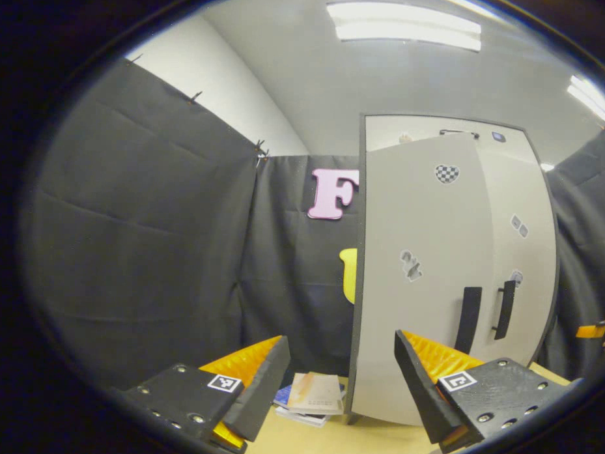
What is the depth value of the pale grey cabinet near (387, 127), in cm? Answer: 50.0 centimeters
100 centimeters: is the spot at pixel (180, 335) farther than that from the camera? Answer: no
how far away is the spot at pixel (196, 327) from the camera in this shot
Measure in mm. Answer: 686 millimeters
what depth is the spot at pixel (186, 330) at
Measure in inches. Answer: 25.4 inches
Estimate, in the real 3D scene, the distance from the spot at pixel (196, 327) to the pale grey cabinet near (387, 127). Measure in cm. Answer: 106.4 centimeters
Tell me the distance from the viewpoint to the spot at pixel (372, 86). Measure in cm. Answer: 156.5 centimeters
